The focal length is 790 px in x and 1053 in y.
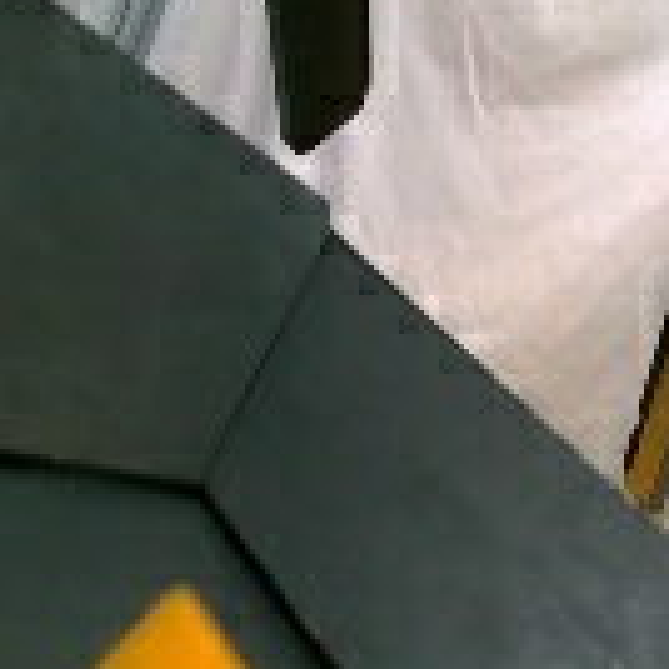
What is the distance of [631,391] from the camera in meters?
0.59

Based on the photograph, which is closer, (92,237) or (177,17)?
(92,237)

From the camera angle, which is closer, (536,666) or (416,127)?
(536,666)

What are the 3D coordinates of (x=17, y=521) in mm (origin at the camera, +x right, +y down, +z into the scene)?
(-152, 69, 392)

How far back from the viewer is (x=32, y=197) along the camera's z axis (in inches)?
17.84

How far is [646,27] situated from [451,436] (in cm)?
36.1

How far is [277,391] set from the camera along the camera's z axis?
56.0cm

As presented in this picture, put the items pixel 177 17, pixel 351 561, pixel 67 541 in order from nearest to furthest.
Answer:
pixel 67 541 → pixel 351 561 → pixel 177 17

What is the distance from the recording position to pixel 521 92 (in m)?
0.74

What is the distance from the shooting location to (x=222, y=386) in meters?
0.55

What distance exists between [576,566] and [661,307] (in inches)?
8.47

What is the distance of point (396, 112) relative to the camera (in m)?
0.81

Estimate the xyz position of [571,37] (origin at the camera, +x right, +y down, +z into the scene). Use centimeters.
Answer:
(22.0, -20.6, 72.1)

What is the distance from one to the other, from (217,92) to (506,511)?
60.5 centimetres

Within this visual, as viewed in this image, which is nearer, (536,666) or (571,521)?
(536,666)

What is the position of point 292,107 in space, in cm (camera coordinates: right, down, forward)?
(-0.7, -3.2, 15.2)

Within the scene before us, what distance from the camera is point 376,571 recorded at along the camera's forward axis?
467 millimetres

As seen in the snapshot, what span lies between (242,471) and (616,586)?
0.805ft

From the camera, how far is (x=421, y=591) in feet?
1.50

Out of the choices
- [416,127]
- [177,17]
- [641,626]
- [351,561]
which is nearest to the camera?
[641,626]

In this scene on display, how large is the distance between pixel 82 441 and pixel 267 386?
5.77 inches

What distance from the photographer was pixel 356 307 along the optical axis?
60.4 cm
